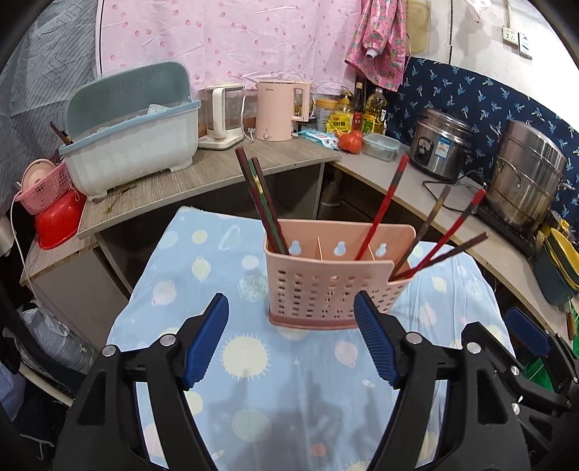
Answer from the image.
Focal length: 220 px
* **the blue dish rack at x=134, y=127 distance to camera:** 0.376 m.
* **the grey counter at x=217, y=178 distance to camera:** 0.519 m.
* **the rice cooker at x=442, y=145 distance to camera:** 0.627 m.
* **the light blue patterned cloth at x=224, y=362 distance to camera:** 0.252 m.
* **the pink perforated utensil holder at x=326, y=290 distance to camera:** 0.245 m.
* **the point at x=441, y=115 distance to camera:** 0.586 m.
